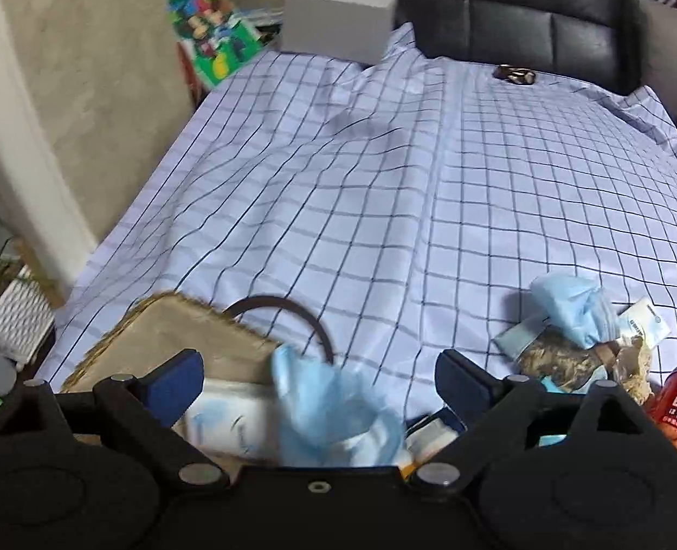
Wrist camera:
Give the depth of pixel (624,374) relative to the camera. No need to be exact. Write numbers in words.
Twenty-eight centimetres.
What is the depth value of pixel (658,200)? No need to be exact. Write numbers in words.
Forty-seven centimetres.
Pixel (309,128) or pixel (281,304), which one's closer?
Pixel (281,304).
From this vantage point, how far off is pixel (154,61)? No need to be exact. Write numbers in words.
Fifty-four centimetres.
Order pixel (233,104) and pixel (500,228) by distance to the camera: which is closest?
Pixel (500,228).
